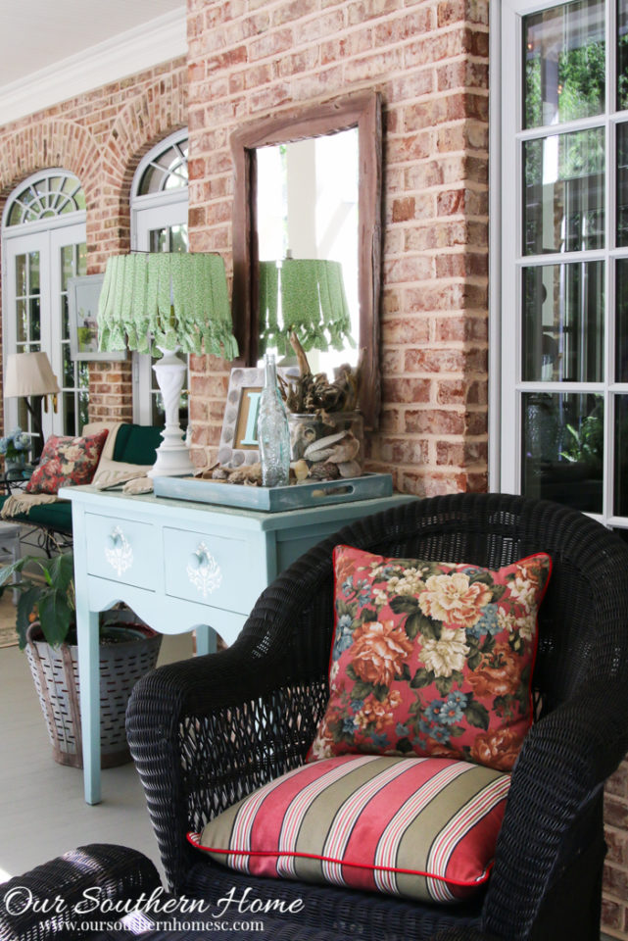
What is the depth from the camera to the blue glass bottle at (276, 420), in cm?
248.2
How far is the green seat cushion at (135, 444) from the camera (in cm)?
613.7
